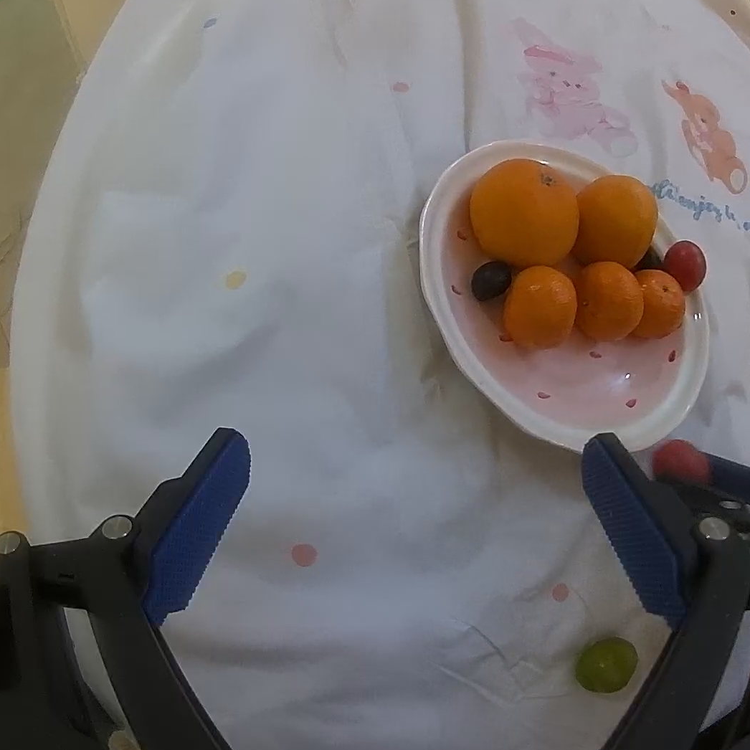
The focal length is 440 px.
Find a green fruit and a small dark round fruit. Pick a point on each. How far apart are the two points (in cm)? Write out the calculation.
Green fruit: at (604, 668), depth ≈ 14.2 cm
Small dark round fruit: at (492, 277), depth ≈ 22.6 cm
Difference across the image ≈ 19.1 cm
Depth difference = 22.6 - 14.2 = 8.4 cm
Distance = √(difference across the image² + depth difference²) = √(19.1² + 8.4²) = 20.9 cm
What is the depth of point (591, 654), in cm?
15.4
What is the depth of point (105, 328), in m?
0.160
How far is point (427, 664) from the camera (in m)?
0.148
